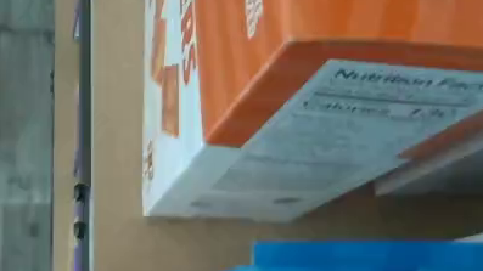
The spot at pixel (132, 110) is 0 in above the shelf.
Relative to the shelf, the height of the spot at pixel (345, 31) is 8 in.
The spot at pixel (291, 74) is 7 in above the shelf.
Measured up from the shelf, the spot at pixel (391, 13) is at 8 in.
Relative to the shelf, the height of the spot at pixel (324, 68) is 8 in.
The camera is 13 in above the shelf.
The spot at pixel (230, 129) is 6 in above the shelf.
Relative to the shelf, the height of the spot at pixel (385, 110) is 7 in.
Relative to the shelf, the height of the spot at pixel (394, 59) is 8 in.
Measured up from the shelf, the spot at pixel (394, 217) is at 0 in.
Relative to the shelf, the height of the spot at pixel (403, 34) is 8 in.
